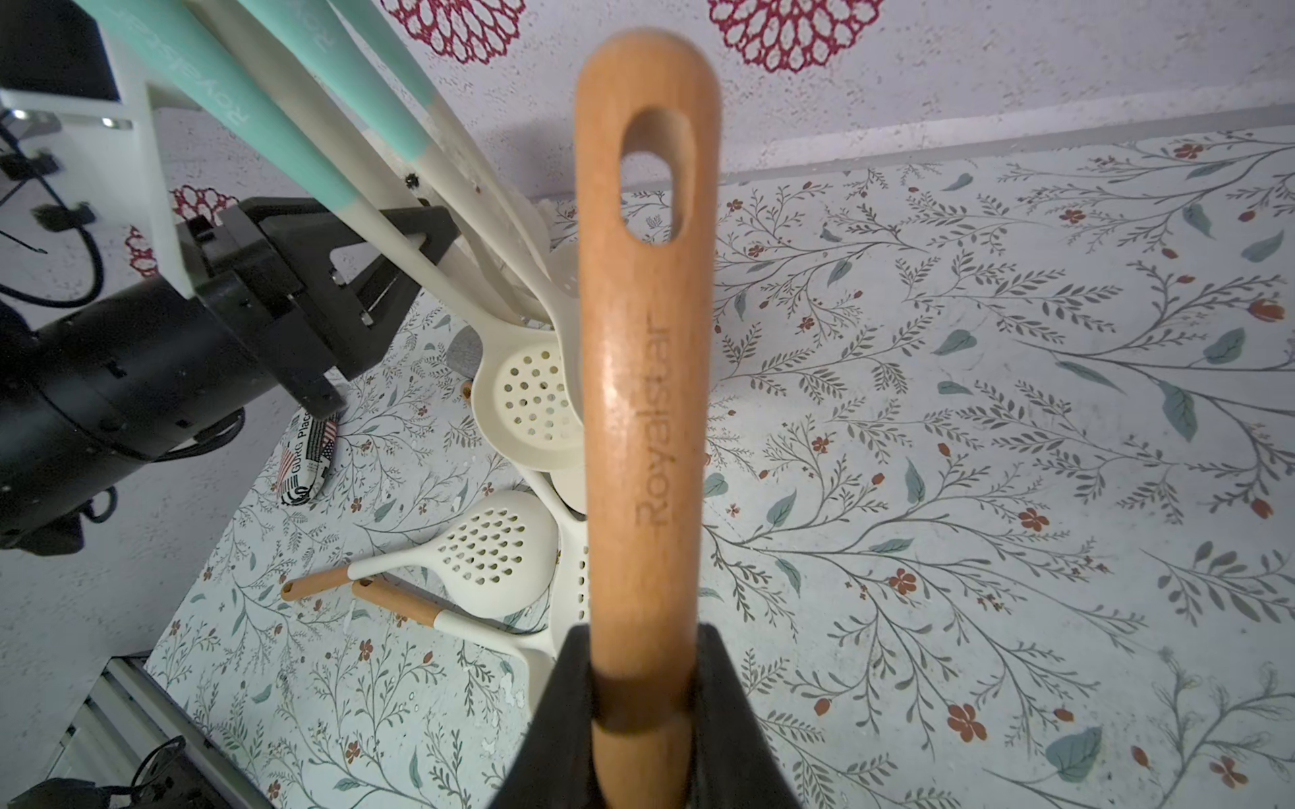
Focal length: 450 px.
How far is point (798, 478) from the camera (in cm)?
36.9
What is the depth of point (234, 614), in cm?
54.6
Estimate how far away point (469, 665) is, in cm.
40.5
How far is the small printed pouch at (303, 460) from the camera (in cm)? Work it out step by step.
Real span ≈ 6.2 cm
Endpoints: (281, 456), (330, 465)
Span in the image = sqrt((330 - 281)^2 + (465 - 456)^2) = 50 px
Depth = focal length * real span / span in the image = 450 * 6.2 / 50 = 55.8 cm
